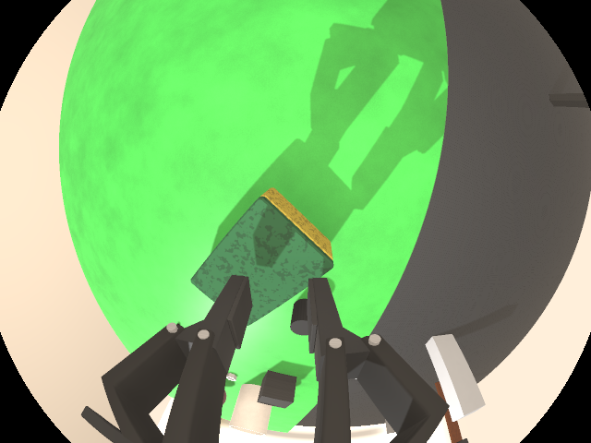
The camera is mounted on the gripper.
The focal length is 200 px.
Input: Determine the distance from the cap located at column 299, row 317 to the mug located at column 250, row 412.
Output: 10.0 inches
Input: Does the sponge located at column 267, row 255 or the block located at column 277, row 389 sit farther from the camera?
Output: the block
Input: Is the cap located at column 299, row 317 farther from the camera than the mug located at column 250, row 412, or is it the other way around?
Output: the mug
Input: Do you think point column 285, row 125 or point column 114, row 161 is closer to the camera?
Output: point column 285, row 125
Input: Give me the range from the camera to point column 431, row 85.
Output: 3.8 inches
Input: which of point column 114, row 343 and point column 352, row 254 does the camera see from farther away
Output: point column 114, row 343
